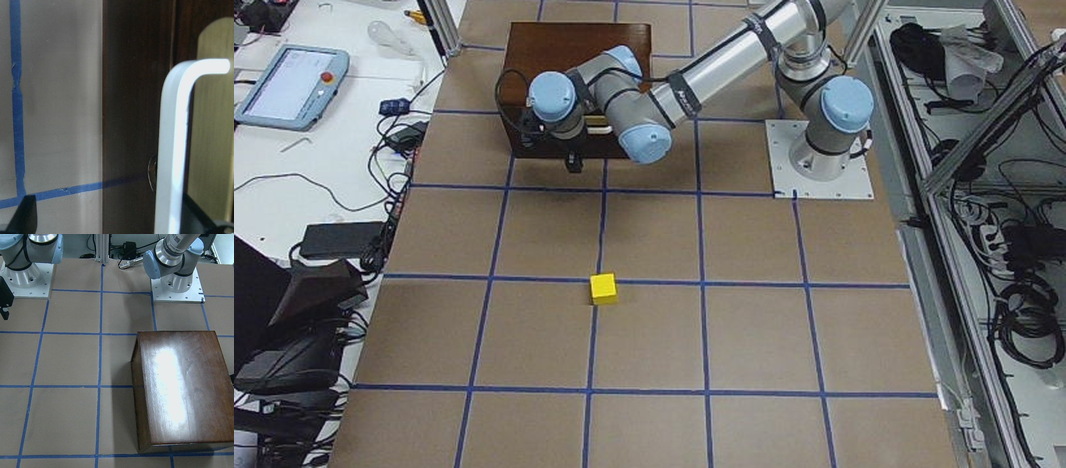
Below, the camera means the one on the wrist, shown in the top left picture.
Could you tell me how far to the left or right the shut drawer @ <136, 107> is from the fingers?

Best guess: 3.2 cm to the right.

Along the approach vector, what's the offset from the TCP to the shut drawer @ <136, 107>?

Estimated 4.5 cm.

